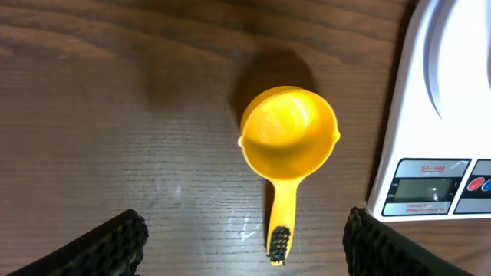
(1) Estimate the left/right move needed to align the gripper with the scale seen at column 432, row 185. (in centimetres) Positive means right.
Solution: 15.5
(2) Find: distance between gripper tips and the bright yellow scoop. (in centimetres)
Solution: 10.7
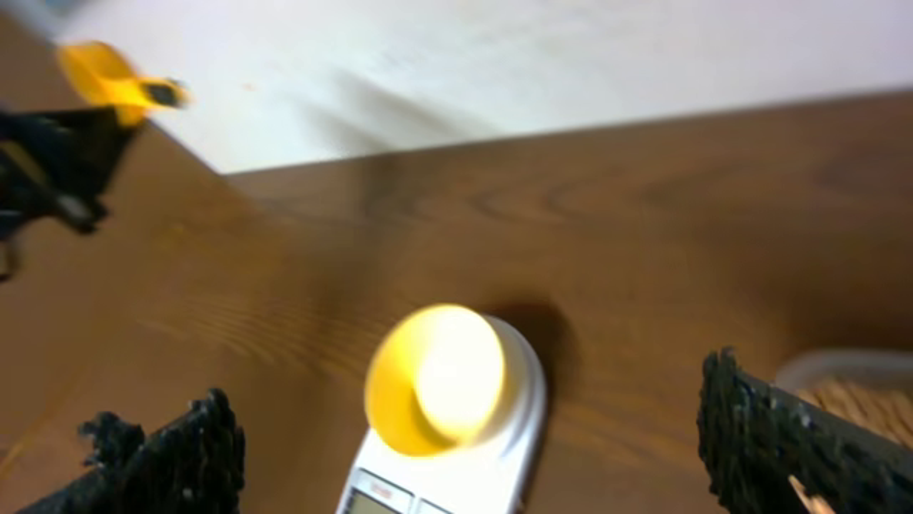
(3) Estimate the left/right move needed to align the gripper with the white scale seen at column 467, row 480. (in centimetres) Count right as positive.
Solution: 1.0
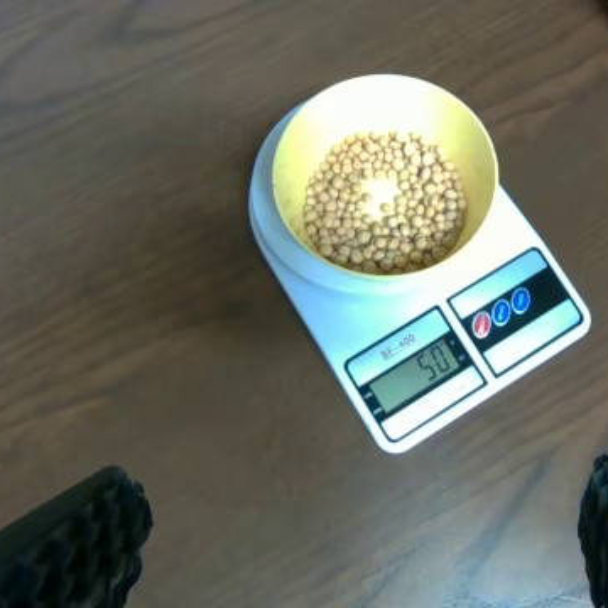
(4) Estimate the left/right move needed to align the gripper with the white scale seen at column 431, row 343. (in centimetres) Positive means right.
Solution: 4.0
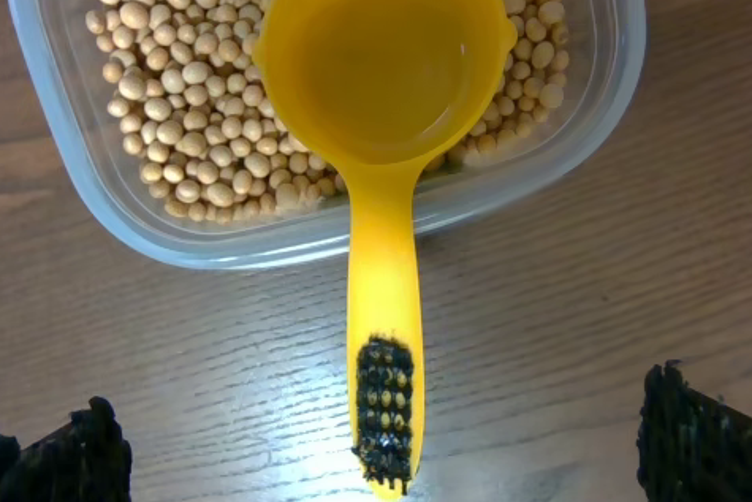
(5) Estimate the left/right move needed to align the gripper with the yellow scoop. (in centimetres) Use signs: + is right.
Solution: 0.4
